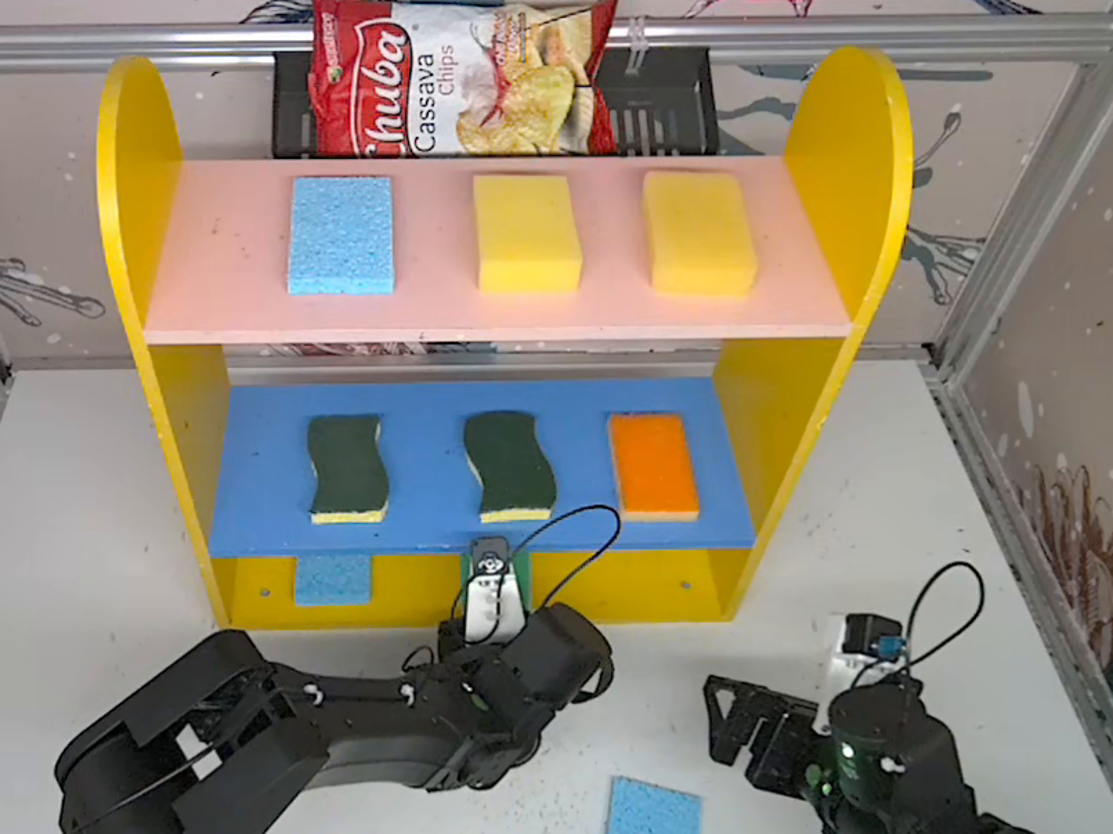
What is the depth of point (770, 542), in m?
0.90
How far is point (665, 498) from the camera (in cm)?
90.1
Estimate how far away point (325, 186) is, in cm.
77.3
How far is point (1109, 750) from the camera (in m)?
0.95
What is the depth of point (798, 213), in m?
0.77
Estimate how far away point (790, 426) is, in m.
0.77
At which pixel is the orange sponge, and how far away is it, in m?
(654, 458), 0.933 m
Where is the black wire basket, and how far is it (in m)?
(668, 107), 0.956 m
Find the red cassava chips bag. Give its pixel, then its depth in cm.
(390, 79), 89.0 cm
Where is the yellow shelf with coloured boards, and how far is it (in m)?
(360, 378), 1.255 m
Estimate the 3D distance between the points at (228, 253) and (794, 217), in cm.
43.2
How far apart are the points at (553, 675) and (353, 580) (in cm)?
32.5
